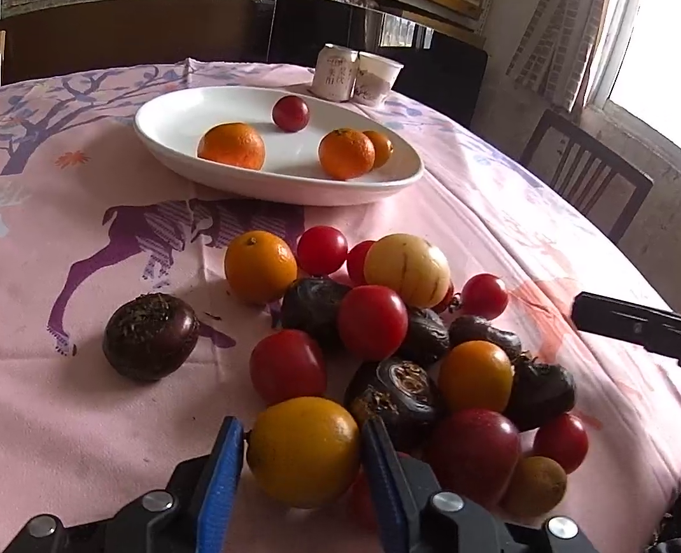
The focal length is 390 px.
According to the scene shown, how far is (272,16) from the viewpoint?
1100 millimetres

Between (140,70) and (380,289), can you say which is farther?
(140,70)

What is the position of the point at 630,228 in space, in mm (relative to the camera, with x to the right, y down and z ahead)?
(737, -151, 790)

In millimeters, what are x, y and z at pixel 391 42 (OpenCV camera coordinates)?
(208, -887, 1279)

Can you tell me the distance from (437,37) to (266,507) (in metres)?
1.671

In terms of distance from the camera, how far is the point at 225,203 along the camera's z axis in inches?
10.46

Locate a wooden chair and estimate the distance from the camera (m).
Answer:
(587, 181), 0.870 m

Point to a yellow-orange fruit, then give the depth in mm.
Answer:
(303, 461), 103 mm

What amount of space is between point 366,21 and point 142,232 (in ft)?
4.368

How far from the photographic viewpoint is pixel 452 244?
0.307 metres

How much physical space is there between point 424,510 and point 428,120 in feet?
2.061

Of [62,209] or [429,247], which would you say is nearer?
[429,247]

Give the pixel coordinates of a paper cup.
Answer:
(377,79)

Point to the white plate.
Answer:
(282, 190)

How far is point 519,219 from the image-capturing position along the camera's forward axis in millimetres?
394

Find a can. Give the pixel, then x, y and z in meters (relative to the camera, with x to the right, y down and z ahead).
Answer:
[336, 71], at (0.001, -0.324, 0.557)

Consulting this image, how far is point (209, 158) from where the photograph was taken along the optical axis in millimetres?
242

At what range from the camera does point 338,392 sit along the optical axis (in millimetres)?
168

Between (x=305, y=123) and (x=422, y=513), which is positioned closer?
(x=422, y=513)

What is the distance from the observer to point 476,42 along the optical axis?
1.490 metres

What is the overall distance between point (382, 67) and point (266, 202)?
41.9cm

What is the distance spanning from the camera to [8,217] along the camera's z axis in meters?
0.198
